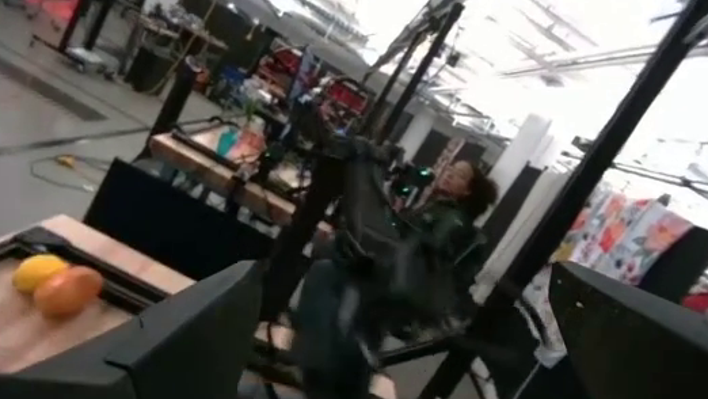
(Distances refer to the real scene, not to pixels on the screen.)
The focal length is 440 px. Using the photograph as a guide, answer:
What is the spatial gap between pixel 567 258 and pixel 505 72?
2441 millimetres

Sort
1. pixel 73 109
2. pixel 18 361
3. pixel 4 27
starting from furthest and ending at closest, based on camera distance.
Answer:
pixel 4 27 > pixel 73 109 > pixel 18 361

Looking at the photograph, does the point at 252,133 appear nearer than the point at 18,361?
No

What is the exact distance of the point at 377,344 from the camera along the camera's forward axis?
1.243 ft

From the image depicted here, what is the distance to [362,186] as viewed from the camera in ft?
1.742

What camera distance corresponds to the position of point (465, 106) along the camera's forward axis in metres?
5.020

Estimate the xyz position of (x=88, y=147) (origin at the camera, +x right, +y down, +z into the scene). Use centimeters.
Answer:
(-202.2, -39.9, 341.6)

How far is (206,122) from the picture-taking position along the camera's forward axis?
7.427 feet

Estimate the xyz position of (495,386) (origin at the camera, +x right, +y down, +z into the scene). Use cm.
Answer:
(102.0, 133.9, 308.2)

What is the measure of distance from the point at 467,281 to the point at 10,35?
17.288 feet

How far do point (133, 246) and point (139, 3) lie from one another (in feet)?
13.888

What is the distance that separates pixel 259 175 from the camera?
6.051ft

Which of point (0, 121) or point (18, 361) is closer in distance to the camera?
point (18, 361)

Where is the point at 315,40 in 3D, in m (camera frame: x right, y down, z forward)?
(-0.422, -1.763, 4.902)

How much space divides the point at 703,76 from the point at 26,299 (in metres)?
4.212

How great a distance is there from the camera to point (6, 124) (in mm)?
3048

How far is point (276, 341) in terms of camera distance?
790 mm

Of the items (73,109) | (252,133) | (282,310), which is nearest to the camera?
(282,310)

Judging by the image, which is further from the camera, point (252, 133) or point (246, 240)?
point (252, 133)

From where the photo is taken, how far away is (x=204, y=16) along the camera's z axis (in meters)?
4.965

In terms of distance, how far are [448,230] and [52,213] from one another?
2.135m

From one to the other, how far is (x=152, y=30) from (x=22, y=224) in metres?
3.491

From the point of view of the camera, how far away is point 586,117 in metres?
4.411
